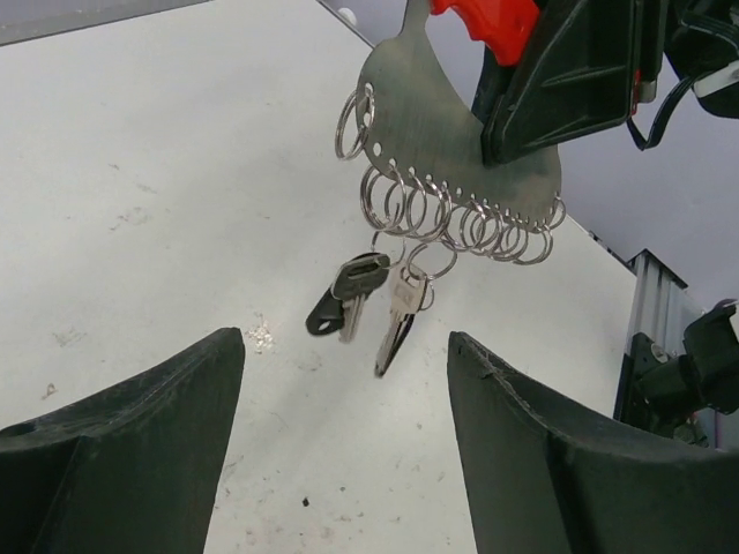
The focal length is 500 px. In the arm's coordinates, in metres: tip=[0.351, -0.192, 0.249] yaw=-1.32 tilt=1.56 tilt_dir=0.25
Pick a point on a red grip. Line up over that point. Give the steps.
Red grip: at (505, 28)
Where the gripper would land: (185, 516)
Gap right in the picture ≈ 0.037 m
Gap up in the picture ≈ 0.119 m
Picture right, in the arm's axes = (cos(yaw), sin(yaw)) = (cos(-1.32), sin(-1.32)) = (0.248, -0.969)
Picture up, in the arm's axes = (-sin(yaw), cos(yaw)) = (0.969, 0.248)
Move = gap right × picture right + gap up × picture up = 0.037 × (0.248, -0.969) + 0.119 × (0.969, 0.248) = (0.124, -0.006) m
Goal = tip + move = (0.351, -0.192) + (0.124, -0.006) = (0.475, -0.198) m
Distance to move = √(0.124² + (-0.006)²) = 0.124 m
Lined up to begin with (within 0.02 m)? 0.124 ≥ 0.02, so no
